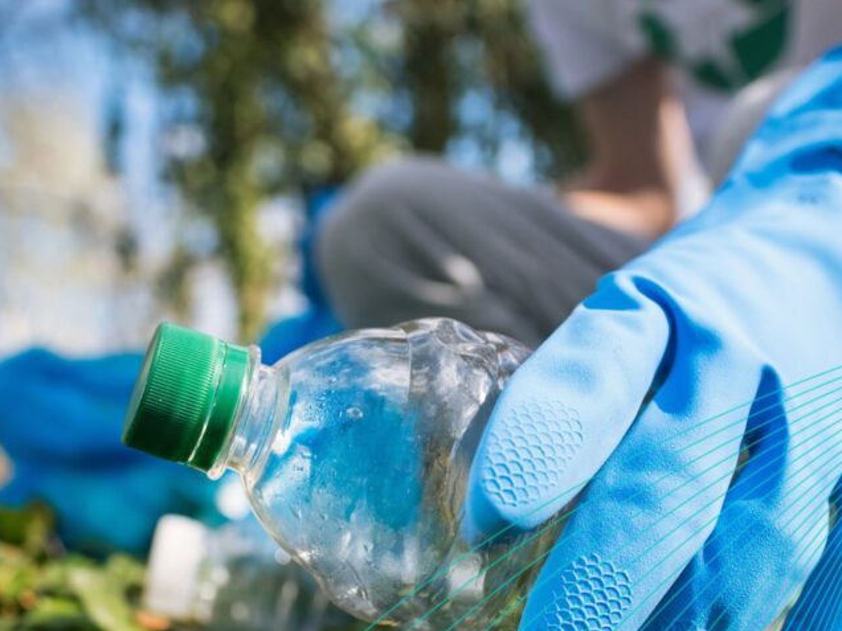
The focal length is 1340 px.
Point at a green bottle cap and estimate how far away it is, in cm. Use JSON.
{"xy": [186, 396], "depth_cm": 26.7}
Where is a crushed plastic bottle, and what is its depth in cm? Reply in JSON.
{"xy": [403, 509], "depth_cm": 29.6}
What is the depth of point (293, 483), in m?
0.29
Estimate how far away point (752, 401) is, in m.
0.28
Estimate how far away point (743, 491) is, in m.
0.28
